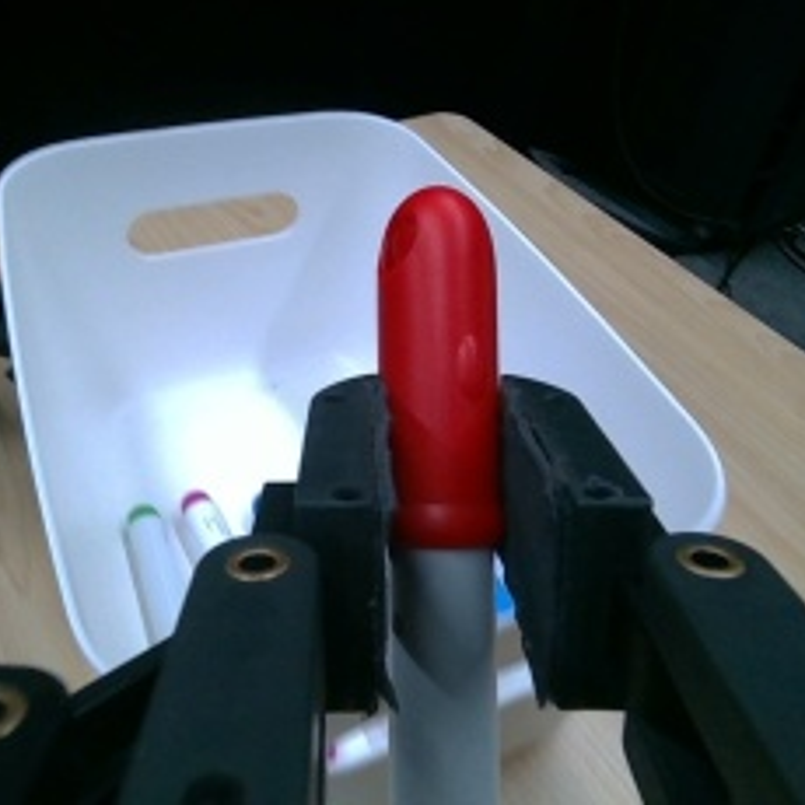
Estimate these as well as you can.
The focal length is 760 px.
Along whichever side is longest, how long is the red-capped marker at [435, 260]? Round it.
Around 0.05 meters, longest side.
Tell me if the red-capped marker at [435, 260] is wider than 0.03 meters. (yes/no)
No.
